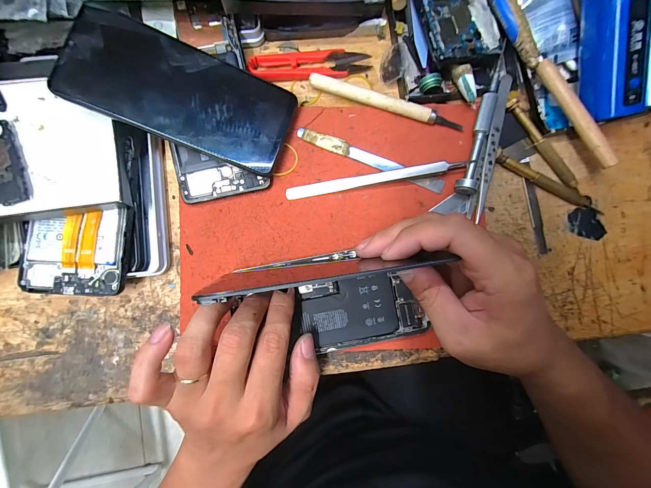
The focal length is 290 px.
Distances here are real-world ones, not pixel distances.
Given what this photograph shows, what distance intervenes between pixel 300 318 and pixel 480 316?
0.416 feet

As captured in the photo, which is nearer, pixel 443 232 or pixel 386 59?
pixel 443 232

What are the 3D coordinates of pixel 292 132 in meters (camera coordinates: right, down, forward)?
(-0.028, -0.093, 0.242)

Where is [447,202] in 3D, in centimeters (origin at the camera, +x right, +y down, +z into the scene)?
(10.2, -3.5, 24.2)

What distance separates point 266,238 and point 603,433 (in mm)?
281

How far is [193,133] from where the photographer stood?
213 millimetres

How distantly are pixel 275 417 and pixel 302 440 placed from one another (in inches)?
8.37

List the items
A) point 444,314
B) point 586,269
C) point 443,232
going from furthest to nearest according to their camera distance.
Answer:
1. point 586,269
2. point 444,314
3. point 443,232

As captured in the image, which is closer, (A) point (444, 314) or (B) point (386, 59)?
(A) point (444, 314)

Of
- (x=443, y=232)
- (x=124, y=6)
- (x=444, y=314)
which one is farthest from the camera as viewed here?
(x=124, y=6)

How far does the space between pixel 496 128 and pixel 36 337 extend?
1.337ft

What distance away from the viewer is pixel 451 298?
18.5 cm

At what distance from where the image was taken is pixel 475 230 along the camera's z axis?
15.6 centimetres

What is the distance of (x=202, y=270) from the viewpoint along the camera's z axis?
23.6cm

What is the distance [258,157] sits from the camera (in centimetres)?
22.2

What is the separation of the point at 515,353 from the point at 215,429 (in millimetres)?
190

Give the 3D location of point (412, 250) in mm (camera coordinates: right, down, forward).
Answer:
(51, 4, 170)

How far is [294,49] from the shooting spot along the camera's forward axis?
9.85 inches

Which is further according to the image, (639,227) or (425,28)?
(639,227)

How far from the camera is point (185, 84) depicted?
212 mm

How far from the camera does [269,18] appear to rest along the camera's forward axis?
234 millimetres

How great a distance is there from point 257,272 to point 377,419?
0.838 ft

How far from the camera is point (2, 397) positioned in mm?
230
